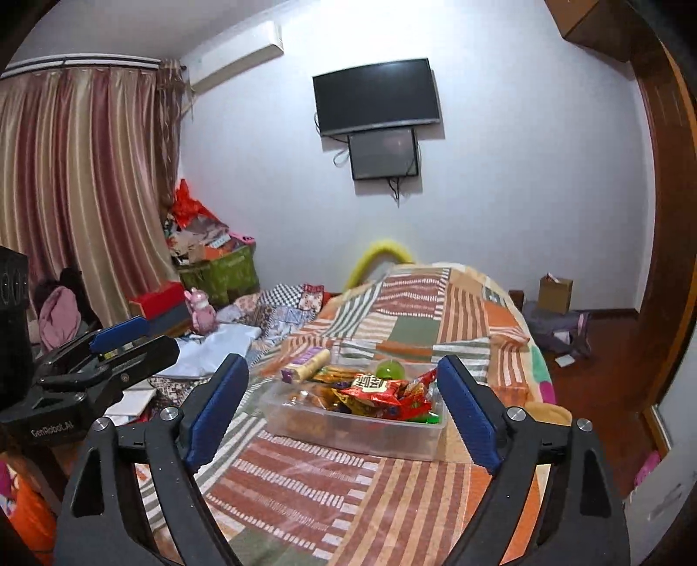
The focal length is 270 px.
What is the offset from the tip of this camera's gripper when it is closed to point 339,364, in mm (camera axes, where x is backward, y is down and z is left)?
(-410, 118, 4)

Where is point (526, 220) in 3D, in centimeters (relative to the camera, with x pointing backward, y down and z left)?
(-131.0, -41.3, -112.1)

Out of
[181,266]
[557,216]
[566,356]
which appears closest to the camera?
[566,356]

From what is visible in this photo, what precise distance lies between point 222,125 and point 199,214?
0.756 m

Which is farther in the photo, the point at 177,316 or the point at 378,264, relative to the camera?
the point at 378,264

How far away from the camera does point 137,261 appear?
146.7cm

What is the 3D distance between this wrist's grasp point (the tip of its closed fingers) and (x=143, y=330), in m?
0.177

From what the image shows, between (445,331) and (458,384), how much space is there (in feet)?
1.724

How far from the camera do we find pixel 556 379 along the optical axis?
3.270 ft

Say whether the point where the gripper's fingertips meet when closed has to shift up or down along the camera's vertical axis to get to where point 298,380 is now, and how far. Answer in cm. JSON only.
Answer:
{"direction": "down", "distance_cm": 9.8}

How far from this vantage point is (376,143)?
1.370 m

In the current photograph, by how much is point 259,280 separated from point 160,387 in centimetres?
140.2

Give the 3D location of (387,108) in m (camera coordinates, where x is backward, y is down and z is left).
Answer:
(-1.267, -1.030, -0.268)

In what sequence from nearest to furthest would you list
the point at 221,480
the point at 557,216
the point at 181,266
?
the point at 221,480 < the point at 557,216 < the point at 181,266

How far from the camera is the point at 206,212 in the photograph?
197.5cm

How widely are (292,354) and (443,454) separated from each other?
0.407 meters

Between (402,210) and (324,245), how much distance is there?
56.8cm

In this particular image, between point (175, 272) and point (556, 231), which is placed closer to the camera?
point (556, 231)

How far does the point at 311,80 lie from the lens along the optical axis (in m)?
1.368

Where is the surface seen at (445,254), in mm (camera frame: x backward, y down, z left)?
(-1568, -215, -644)

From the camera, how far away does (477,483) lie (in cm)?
23.7

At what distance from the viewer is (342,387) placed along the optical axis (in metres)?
0.362

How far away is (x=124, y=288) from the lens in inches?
54.24

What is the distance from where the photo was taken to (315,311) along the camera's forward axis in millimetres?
1156

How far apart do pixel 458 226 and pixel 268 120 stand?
1455 millimetres

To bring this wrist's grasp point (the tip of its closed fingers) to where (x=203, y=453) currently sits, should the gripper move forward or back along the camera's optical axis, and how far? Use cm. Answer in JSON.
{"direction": "back", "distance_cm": 6.2}
